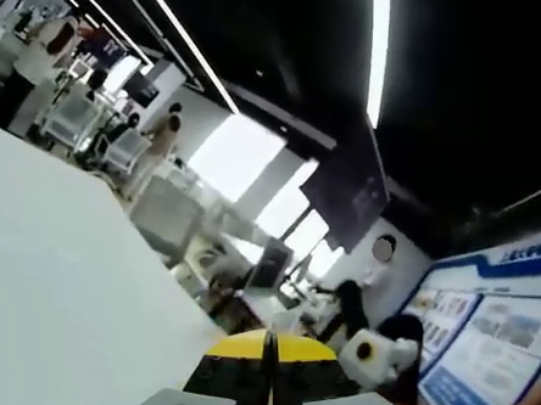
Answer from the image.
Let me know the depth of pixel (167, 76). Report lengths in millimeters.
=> about 5498 mm
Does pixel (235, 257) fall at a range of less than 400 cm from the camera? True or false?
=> true
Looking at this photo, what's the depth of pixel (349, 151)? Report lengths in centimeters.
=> about 82.1 cm
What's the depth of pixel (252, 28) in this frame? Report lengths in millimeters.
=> about 2974 mm
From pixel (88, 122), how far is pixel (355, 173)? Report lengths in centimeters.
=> about 258.3 cm
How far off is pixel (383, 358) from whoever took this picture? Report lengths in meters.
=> about 0.228 m
